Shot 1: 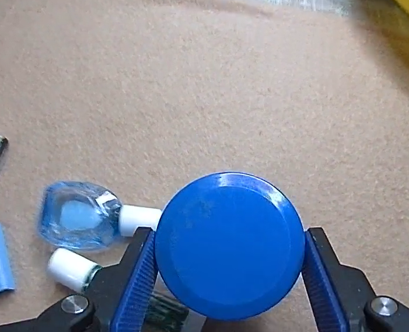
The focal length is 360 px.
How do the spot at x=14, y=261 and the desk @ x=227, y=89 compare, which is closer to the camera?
spot at x=14, y=261

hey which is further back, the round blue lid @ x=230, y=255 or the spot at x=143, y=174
spot at x=143, y=174

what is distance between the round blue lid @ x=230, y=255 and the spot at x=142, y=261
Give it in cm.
3

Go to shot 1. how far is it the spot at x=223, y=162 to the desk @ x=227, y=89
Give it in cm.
4

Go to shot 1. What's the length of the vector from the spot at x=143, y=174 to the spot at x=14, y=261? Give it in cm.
8

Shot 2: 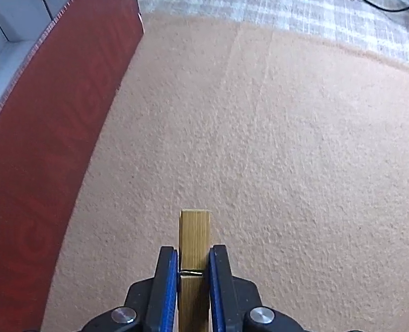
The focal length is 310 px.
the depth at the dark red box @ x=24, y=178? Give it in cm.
15

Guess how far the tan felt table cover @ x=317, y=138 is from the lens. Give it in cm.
23

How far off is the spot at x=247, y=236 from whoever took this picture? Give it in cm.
20

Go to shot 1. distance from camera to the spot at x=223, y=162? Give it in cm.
17

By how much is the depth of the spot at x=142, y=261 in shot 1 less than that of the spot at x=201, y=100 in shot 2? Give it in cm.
14

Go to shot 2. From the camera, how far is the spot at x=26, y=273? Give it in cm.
16

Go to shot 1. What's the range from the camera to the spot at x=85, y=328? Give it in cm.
8

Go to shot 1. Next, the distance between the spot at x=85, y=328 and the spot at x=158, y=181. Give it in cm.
10

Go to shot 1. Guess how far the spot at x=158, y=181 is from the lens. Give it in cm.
17

